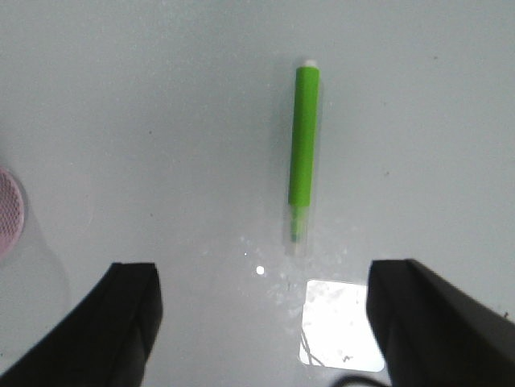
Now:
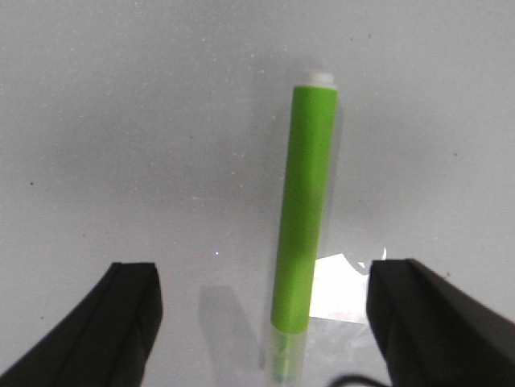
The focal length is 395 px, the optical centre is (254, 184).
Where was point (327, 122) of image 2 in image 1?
[314, 87]
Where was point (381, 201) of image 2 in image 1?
[346, 133]
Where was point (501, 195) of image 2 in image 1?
[411, 126]
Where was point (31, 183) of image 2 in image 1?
[151, 133]
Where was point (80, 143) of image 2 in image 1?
[180, 109]
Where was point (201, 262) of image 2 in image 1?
[247, 174]
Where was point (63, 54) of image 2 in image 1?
[172, 62]
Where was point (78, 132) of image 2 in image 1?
[179, 103]
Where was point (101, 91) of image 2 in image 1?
[192, 80]
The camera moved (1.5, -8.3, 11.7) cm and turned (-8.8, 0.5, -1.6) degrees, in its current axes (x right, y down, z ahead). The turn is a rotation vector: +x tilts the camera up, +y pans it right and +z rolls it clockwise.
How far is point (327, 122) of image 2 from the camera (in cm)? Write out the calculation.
In image 1: (314, 87)
Lens distortion: small
Without the rotation = (314, 87) rotated by (8.8, -0.5, 1.6) degrees = (317, 22)
Shift in y = 22 - 122 = -100 px
Pixels from centre = 22 - 184 = -162 px
Depth = (focal length * move down - pixels from centre * move ahead) / shift = (395 * (-8.3) - (-162) * 11.7) / (-100) = (-3278.5 - (-1895.4)) / (-100) = -1383.1 / (-100) = 13.8 cm
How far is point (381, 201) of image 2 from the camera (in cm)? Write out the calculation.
In image 1: (346, 133)
Lens distortion: small
Without the rotation = (346, 133) rotated by (8.8, -0.5, 1.6) degrees = (348, 72)
Shift in y = 72 - 201 = -129 px
Pixels from centre = 72 - 184 = -112 px
Depth = (focal length * move down - pixels from centre * move ahead) / shift = (395 * (-8.3) - (-112) * 11.7) / (-129) = (-3278.5 - (-1310.4)) / (-129) = -1968.1 / (-129) = 15.3 cm
